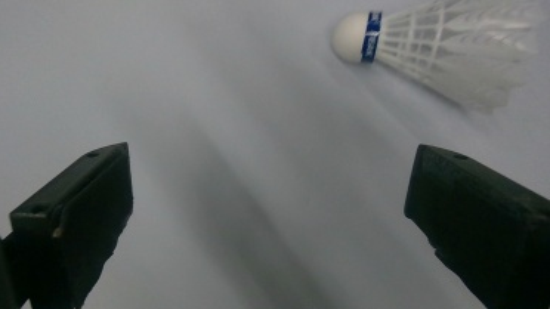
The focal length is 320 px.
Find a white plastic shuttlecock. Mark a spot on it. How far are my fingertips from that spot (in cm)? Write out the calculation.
Where the fingertips would meet: at (261, 160), depth ≈ 11.2 cm
White plastic shuttlecock: at (457, 42), depth ≈ 13.7 cm
Ahead = object depth - fingertip depth = 13.7 - 11.2 = 2.5 cm
Right of the fingertips ≈ 8.6 cm
Down from the fingertips ≈ -4.9 cm
Distance = sqrt(ahead^2 + right^2 + down^2) = sqrt(2.5^2 + 8.6^2 + (-4.9)^2) = 10.2 cm
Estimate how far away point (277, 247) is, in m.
0.16
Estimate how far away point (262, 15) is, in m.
0.18
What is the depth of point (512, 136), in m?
0.17
